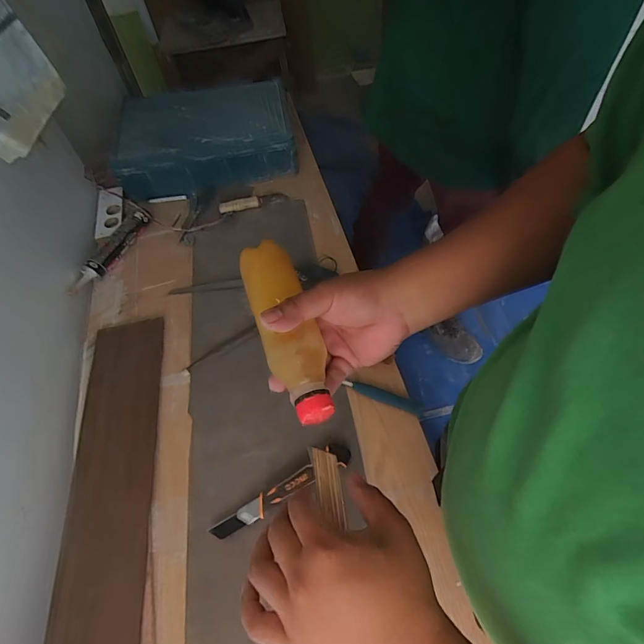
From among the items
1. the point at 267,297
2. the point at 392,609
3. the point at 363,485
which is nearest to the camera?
the point at 392,609

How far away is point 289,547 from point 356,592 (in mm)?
52

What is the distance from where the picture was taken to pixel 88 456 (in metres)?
0.72

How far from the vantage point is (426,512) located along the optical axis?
0.63 meters

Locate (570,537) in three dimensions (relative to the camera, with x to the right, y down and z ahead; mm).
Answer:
(124, 108, 204)

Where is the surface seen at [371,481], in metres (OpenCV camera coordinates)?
(0.081, 0.259, 0.661)

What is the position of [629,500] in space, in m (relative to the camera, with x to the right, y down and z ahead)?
(0.139, 0.081, 0.184)

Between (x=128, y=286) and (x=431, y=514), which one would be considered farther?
(x=128, y=286)

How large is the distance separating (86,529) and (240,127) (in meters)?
0.93

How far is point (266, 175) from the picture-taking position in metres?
1.09

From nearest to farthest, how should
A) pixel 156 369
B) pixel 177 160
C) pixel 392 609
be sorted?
pixel 392 609, pixel 156 369, pixel 177 160

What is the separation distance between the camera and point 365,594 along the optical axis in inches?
9.50

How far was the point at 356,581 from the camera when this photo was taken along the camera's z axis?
0.801 feet

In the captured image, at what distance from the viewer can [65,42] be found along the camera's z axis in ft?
3.54

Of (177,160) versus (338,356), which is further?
(177,160)

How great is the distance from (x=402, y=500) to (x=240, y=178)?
34.21 inches

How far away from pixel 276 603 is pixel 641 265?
0.28m

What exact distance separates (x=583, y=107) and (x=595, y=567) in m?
0.66

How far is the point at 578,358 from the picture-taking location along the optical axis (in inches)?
8.23

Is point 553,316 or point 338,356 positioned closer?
point 553,316

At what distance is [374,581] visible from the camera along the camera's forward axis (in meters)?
0.24

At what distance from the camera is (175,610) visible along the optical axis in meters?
0.57

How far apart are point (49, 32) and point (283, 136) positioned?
639mm
